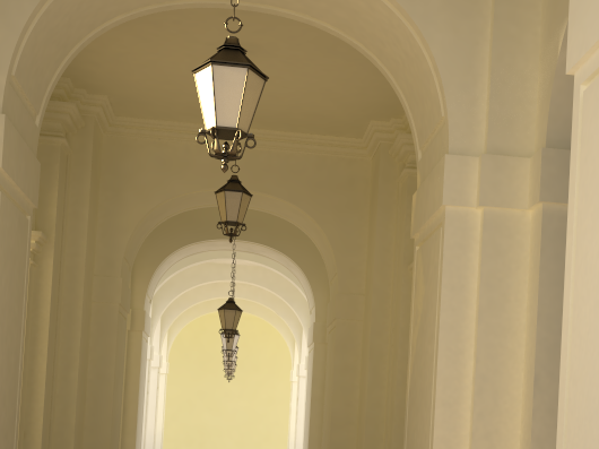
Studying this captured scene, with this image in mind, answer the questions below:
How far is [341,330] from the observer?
16.6 metres

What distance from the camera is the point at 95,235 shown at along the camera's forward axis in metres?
16.5

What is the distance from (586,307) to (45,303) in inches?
438

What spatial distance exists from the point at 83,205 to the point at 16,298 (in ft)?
22.8

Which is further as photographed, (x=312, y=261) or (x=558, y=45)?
(x=312, y=261)

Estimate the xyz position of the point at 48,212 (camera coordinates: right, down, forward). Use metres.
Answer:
(-3.65, -0.15, 14.88)

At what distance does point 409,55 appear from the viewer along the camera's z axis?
9136 mm

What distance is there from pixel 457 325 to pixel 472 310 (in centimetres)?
18

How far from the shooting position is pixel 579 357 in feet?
15.5

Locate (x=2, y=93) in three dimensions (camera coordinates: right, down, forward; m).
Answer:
(-2.33, -1.00, 8.26)

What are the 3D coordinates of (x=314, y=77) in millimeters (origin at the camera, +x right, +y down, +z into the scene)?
(227, -2012, 14453)

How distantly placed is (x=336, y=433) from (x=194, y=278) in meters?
14.6

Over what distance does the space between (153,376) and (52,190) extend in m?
19.2

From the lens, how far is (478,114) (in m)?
8.52

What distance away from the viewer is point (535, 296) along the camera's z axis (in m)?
7.90

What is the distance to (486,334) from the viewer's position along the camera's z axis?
8041 millimetres

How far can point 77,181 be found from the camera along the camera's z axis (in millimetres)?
15781

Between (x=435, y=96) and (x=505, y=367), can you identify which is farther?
(x=435, y=96)

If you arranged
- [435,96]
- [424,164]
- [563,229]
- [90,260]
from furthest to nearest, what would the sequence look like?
1. [90,260]
2. [424,164]
3. [435,96]
4. [563,229]

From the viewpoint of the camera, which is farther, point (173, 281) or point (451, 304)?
point (173, 281)

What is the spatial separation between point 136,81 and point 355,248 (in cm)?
445

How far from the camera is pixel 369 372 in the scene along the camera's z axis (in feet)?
50.8

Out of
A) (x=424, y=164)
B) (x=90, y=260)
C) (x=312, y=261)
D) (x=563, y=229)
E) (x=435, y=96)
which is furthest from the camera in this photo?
(x=312, y=261)
